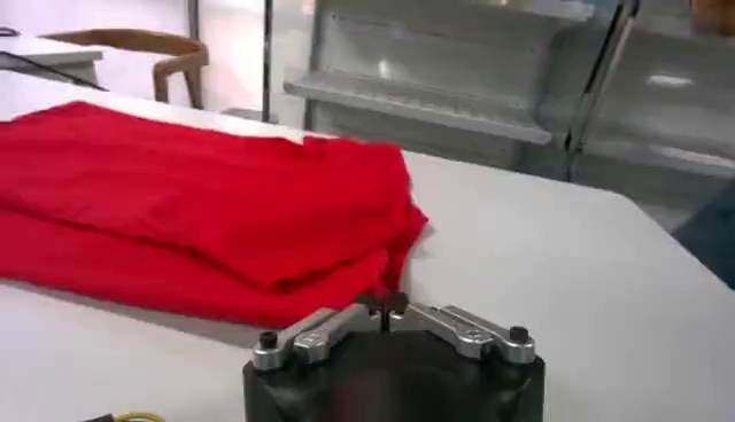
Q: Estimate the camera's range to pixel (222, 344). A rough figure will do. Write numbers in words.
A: nine inches
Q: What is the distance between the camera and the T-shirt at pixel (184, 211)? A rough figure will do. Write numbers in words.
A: thirteen inches
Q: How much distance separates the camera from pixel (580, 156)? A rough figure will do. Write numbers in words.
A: forty-five inches
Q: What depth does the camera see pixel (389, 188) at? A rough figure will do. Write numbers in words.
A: seventeen inches
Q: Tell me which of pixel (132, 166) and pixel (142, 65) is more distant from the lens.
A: pixel (142, 65)
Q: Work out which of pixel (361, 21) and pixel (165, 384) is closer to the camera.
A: pixel (165, 384)
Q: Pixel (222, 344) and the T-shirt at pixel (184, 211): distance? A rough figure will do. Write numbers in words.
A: six inches
